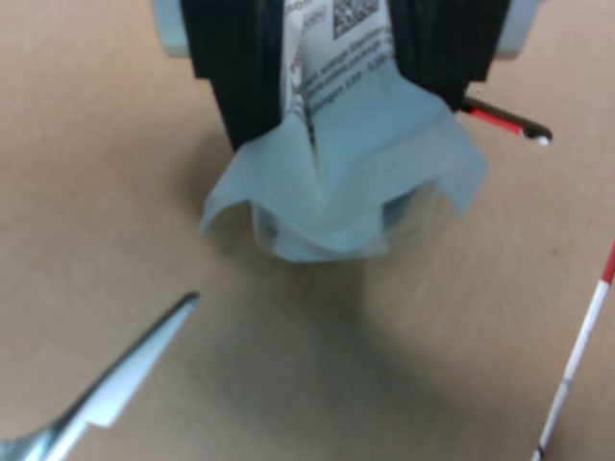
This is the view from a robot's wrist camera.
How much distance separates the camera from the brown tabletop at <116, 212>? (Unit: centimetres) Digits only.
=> 13.8
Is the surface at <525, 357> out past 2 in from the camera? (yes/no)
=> yes
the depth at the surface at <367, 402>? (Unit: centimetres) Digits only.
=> 11.6
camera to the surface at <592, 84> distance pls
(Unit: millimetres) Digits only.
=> 153
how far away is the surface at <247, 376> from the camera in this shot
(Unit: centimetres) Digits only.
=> 11.9
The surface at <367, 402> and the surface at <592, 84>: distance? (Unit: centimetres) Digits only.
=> 10.0
